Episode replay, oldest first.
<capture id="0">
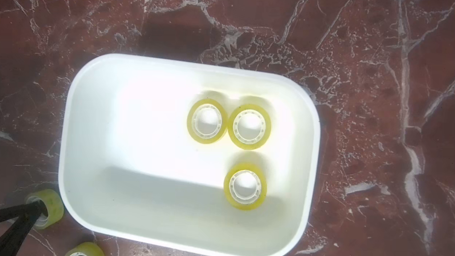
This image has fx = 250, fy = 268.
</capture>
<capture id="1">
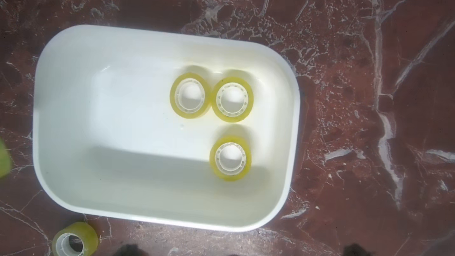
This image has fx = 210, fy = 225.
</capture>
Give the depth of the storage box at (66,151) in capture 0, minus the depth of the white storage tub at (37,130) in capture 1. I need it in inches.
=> 1.6
